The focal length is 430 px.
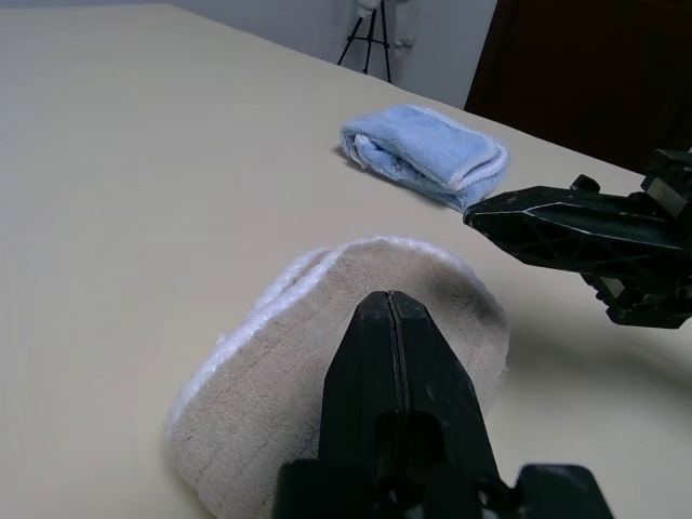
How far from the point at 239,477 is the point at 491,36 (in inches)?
80.13

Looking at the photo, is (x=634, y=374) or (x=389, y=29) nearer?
(x=634, y=374)

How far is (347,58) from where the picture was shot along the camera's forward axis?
222.5 cm

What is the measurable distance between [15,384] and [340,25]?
2200 millimetres

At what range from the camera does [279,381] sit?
0.619 ft

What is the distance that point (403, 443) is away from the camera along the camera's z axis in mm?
74

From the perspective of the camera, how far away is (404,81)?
224.7 cm

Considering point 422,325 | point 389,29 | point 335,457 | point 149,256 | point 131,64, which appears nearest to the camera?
point 335,457

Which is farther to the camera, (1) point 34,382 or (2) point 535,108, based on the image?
(2) point 535,108

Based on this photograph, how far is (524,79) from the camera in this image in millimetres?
1761

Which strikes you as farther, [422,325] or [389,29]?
[389,29]

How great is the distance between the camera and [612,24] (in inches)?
59.97

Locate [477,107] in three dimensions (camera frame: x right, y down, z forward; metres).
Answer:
(0.608, -0.715, 1.929)

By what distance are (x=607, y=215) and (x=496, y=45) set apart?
192.3 centimetres

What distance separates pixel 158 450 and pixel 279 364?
7.5cm

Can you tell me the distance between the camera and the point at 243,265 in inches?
12.38

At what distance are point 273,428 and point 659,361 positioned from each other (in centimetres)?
27.6

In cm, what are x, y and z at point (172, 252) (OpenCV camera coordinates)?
(-12.9, -0.8, 31.5)

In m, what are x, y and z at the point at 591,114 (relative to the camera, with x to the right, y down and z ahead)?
(0.997, -0.603, 1.685)

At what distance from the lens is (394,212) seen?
0.40 metres

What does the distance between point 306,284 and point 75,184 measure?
0.28 meters

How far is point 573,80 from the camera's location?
1.66 meters

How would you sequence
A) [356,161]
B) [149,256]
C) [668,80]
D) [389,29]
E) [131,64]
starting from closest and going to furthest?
[149,256]
[356,161]
[131,64]
[668,80]
[389,29]
